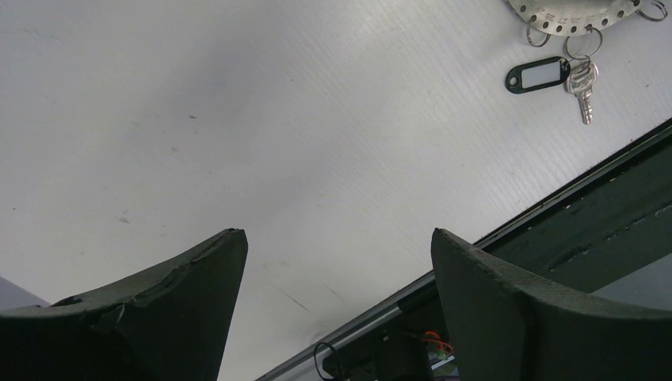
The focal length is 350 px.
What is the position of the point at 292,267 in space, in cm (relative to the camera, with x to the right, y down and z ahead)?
(-5.1, 7.9, 36.7)

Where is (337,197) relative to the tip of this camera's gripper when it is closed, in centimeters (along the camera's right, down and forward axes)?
(-0.1, -1.5, 17.6)

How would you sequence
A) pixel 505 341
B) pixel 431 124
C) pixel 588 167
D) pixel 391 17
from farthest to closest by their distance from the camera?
pixel 588 167 → pixel 431 124 → pixel 391 17 → pixel 505 341

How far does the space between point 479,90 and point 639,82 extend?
0.129 m

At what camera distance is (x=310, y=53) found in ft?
0.867

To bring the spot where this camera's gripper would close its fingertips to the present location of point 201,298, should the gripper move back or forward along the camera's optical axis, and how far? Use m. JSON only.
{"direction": "back", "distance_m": 0.046}

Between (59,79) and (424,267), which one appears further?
(424,267)

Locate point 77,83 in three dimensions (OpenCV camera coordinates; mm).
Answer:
(-212, -88, 274)

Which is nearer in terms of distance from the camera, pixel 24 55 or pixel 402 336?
pixel 24 55

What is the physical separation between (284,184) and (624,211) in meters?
0.334

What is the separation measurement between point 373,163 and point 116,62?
22.2 cm

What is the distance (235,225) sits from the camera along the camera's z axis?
1.115ft

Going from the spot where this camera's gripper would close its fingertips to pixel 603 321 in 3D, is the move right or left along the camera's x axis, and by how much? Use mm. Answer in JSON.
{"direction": "right", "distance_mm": 41}

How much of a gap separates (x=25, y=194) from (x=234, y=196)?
0.200 meters

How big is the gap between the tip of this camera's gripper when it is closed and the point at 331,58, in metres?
0.169

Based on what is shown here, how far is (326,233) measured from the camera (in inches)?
13.60

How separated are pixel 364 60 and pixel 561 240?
27.2cm

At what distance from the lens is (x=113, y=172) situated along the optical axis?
0.312 meters

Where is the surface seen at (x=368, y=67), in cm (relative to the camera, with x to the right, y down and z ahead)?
(2.1, -9.9, 26.9)

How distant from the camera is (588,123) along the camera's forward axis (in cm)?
29.1

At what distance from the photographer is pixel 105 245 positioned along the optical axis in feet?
1.153

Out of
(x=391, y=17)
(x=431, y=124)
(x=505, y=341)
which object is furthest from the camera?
(x=431, y=124)

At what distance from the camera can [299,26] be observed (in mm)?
255

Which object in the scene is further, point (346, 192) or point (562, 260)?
point (562, 260)

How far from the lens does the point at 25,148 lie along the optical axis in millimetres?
300

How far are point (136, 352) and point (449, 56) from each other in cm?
27.1

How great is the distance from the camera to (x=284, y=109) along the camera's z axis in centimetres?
28.5
